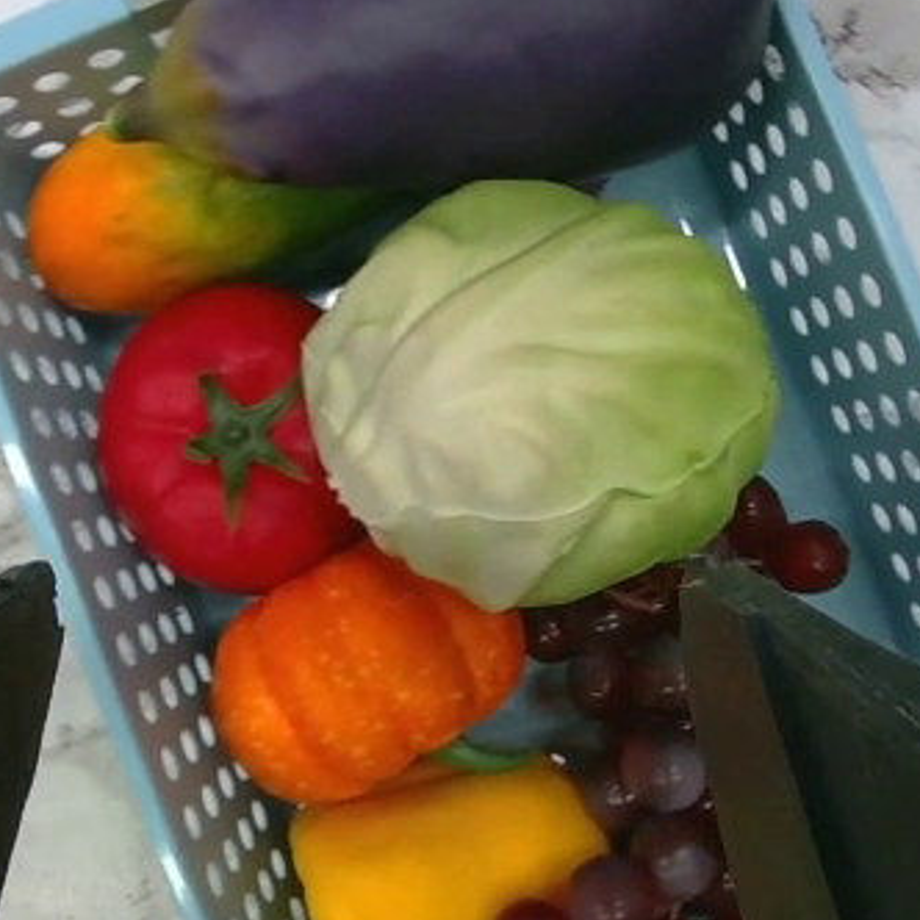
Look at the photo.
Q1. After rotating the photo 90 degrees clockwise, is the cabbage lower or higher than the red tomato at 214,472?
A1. lower

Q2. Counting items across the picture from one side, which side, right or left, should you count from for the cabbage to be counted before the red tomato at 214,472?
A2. right

